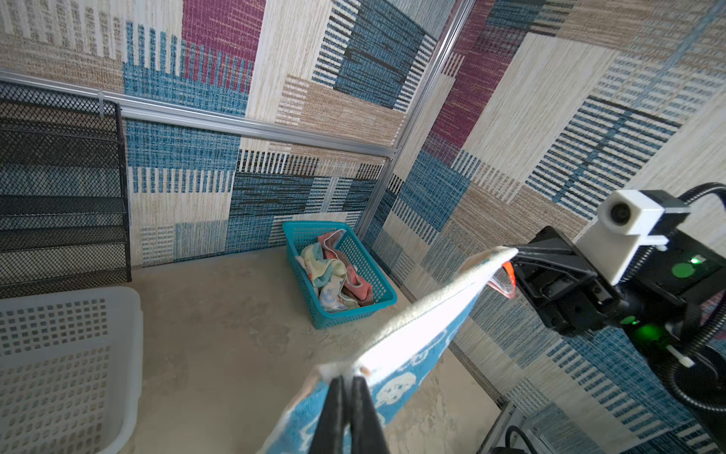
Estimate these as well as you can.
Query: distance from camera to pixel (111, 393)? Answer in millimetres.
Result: 433
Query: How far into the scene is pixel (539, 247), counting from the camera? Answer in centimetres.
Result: 27.5
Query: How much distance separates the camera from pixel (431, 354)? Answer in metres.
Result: 0.145
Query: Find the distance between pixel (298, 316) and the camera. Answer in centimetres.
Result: 69.7
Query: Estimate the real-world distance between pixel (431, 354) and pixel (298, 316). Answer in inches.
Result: 24.0
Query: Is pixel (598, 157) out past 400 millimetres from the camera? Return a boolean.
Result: True
